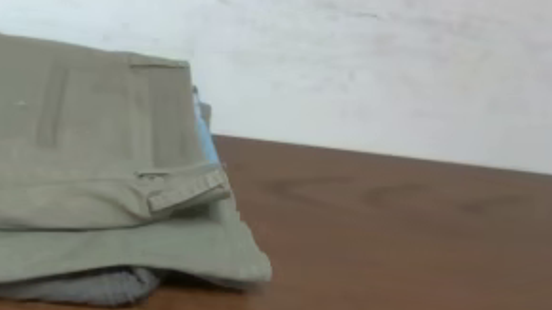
### Which is farther from the spot the photo was taken from, the surface at <187, 16> or the surface at <145, 130>?
The more distant is the surface at <187, 16>.

### The surface at <414, 2> vs the surface at <391, 269>: is the first one nearer the camera?
Nope

### I'd like the distance from the camera to the surface at <227, 118>.
Somewhere near 0.617 m.

### distance from the surface at <414, 2> to the surface at <54, 130>?
Just about 0.353 m.

### Estimate how far from the lens the surface at <78, 208> is.
I'd estimate 0.358 m.

### distance the surface at <78, 208> and the surface at <187, 16>
They're about 0.260 m apart.

